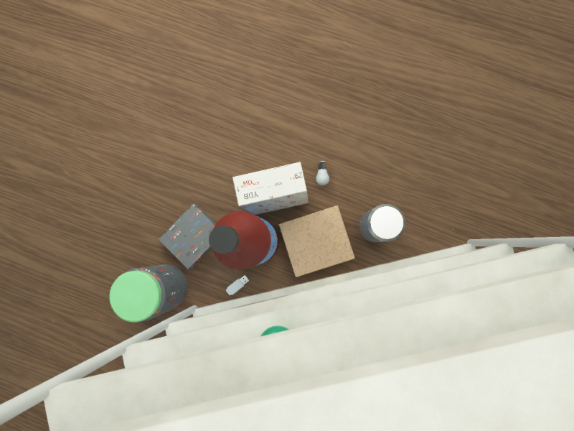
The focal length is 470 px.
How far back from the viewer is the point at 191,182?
813 mm

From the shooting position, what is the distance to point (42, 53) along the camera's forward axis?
2.762 ft

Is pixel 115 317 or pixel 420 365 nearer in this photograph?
pixel 420 365

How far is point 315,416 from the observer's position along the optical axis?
19.8cm

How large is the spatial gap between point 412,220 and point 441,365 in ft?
2.005

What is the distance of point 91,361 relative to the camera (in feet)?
1.385

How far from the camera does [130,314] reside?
65.6 cm

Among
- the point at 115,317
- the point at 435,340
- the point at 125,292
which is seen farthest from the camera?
the point at 115,317

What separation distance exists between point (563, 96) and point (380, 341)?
0.660 meters

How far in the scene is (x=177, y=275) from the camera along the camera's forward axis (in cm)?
76.2

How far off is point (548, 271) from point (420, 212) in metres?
0.450

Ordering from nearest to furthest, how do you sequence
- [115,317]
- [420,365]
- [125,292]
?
[420,365]
[125,292]
[115,317]

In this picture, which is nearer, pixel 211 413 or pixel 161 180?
pixel 211 413

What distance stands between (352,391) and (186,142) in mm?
681

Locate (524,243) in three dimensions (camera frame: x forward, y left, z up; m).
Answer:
(0.566, -0.285, -0.033)

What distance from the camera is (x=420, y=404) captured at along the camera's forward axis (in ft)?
0.644

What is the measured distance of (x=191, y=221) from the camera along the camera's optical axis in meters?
0.781

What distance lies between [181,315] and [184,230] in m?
0.146

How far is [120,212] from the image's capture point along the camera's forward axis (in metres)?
0.817

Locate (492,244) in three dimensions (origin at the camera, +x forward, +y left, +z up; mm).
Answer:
(670, -292, -41)

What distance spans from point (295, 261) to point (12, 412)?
47.7 centimetres

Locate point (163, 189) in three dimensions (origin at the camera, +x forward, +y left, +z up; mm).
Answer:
(815, 213, 45)
